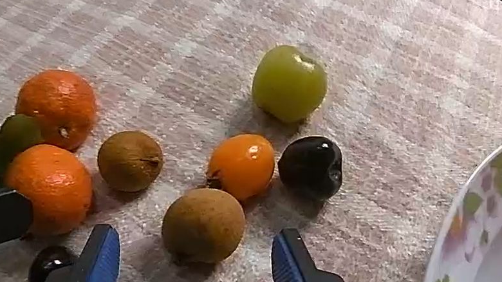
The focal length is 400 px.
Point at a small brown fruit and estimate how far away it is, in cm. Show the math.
Pixel: (129, 161)
Endpoints: (107, 183), (152, 138)
Apparent size = sqrt((152 - 107)^2 + (183 - 138)^2) = 64 px
Real size ≈ 2.6 cm
Distance = focal length * real size / apparent size = 400 * 2.6 / 64 = 16.2 cm
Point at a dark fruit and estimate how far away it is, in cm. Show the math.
Pixel: (311, 161)
Endpoints: (278, 168), (341, 168)
Apparent size = 341 - 278 = 63 px
Real size ≈ 2.5 cm
Distance = focal length * real size / apparent size = 400 * 2.5 / 63 = 15.9 cm
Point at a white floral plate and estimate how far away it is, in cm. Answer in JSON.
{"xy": [483, 277], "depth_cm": 10.9}
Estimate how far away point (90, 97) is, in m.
0.182
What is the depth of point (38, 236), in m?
0.162
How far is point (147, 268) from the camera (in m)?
0.147
